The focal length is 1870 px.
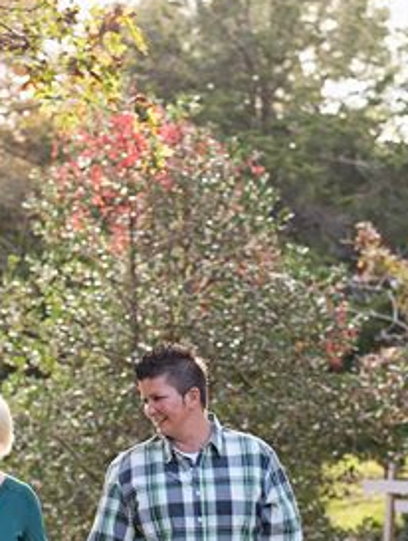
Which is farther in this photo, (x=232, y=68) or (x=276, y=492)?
(x=232, y=68)

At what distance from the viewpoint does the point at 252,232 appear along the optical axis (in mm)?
17655

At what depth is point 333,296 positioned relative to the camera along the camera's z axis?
1780cm

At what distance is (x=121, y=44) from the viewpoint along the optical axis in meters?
8.42

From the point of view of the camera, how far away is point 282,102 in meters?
37.2

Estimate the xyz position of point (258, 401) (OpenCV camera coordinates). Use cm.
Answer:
(48, 115, 1648)

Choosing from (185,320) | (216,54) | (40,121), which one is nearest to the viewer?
(185,320)

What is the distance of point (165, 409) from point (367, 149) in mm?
28598

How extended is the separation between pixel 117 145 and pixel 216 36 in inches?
776

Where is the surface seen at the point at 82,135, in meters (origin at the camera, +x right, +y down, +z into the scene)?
(-1.11, -1.22, 17.12)

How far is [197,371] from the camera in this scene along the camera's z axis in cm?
675

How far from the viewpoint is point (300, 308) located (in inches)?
661

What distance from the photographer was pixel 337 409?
16.9 meters

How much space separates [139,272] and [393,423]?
2885 mm

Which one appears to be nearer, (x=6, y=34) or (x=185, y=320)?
(x=6, y=34)

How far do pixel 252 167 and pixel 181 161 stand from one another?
1050 millimetres

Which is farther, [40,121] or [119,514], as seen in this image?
[40,121]

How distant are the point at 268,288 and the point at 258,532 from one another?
9928mm

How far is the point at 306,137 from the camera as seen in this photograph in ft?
114

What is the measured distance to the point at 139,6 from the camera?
120 ft

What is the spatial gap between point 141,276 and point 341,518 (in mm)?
19661

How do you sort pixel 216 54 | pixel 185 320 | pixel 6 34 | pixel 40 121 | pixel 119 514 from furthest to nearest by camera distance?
1. pixel 216 54
2. pixel 40 121
3. pixel 185 320
4. pixel 6 34
5. pixel 119 514

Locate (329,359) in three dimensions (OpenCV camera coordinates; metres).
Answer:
(1.15, 0.82, 17.16)
